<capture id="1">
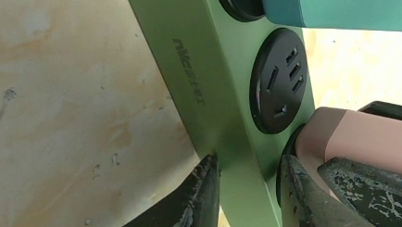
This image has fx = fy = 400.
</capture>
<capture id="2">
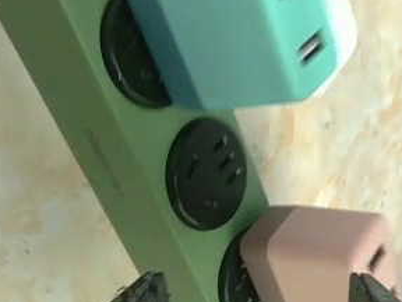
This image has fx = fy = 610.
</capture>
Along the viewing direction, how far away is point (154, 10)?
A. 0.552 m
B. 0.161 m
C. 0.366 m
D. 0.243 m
B. 0.161 m
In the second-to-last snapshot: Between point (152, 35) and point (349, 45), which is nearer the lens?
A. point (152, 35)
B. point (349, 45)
A. point (152, 35)
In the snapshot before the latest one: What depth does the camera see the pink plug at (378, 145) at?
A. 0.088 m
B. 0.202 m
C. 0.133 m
C. 0.133 m
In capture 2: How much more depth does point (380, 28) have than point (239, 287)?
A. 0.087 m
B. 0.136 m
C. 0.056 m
B. 0.136 m
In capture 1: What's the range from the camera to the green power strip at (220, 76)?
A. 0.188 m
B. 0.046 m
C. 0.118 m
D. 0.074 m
C. 0.118 m
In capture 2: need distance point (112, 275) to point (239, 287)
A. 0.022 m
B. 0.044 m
B. 0.044 m
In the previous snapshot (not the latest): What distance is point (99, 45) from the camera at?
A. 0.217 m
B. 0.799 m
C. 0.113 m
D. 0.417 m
C. 0.113 m
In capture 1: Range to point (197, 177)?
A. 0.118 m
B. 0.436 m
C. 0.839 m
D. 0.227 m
A. 0.118 m
